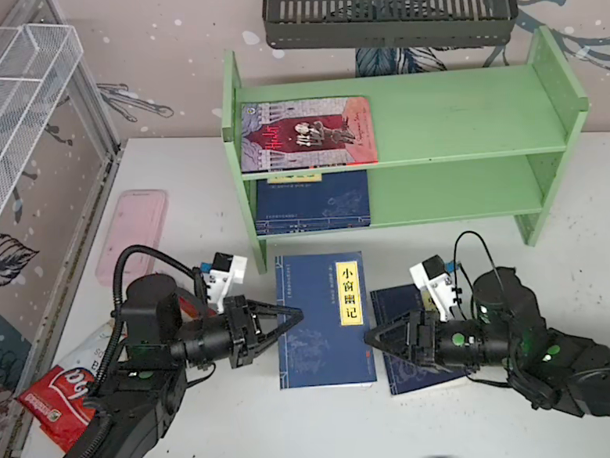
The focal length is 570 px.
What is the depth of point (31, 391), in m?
0.85
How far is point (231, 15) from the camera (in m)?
1.04
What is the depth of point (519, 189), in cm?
97.5
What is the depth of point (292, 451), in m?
0.82
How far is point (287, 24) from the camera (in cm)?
93.9
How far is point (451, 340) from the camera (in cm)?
71.1
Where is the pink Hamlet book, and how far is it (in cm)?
(279, 134), 84.2 cm
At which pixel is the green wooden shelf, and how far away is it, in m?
(471, 142), 0.861 m
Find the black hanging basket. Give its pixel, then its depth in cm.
(352, 5), 107.6 cm
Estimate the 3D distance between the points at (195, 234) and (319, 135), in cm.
37.5
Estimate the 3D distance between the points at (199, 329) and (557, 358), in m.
0.43
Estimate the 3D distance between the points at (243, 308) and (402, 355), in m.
0.21
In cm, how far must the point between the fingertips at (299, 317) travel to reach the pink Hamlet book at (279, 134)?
26.7
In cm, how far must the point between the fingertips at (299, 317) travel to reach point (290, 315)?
1.6
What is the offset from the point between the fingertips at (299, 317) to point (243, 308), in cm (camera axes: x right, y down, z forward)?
-6.7, -2.3, -5.2
